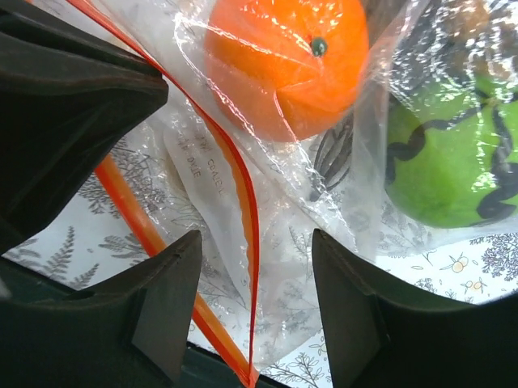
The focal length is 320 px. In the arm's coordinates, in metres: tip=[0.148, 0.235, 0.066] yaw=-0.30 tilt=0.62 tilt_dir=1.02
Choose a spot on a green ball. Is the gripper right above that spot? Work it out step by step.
Green ball: pixel (452, 175)
Going straight down, the gripper lands at: (242, 205)
Error right in the image ≈ 0.088 m
Error up in the image ≈ 0.029 m
Image right, in the arm's axes = (cos(yaw), sin(yaw)) = (cos(-0.30), sin(-0.30)) = (0.955, -0.296)
Image up, in the arm's axes = (-sin(yaw), cos(yaw)) = (0.296, 0.955)
Move = error right · image right + error up · image up = 0.088 · (0.955, -0.296) + 0.029 · (0.296, 0.955) = (0.093, 0.002) m
Goal = tip + move = (0.148, 0.235) + (0.093, 0.002) = (0.241, 0.237) m
Distance to move = √(0.093² + 0.002²) = 0.093 m
Lined up (within 0.02 m)? 0.093 ≥ 0.02, so no
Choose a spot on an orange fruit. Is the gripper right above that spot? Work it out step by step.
Orange fruit: pixel (285, 60)
Going straight down, the gripper lands at: (242, 205)
Error right in the image ≈ 0.011 m
Error up in the image ≈ 0.077 m
Image right, in the arm's axes = (cos(yaw), sin(yaw)) = (cos(-0.30), sin(-0.30)) = (0.955, -0.296)
Image up, in the arm's axes = (-sin(yaw), cos(yaw)) = (0.296, 0.955)
Move = error right · image right + error up · image up = 0.011 · (0.955, -0.296) + 0.077 · (0.296, 0.955) = (0.033, 0.070) m
Goal = tip + move = (0.148, 0.235) + (0.033, 0.070) = (0.181, 0.305) m
Distance to move = √(0.033² + 0.070²) = 0.077 m
Lined up (within 0.02 m)? 0.077 ≥ 0.02, so no
